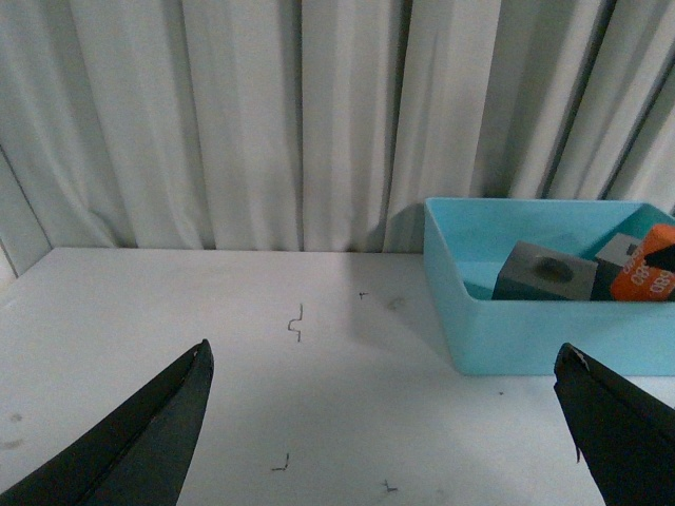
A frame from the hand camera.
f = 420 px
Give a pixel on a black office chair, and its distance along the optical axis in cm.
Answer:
No black office chair in this image.
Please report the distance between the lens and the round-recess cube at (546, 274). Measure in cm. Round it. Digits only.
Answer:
46
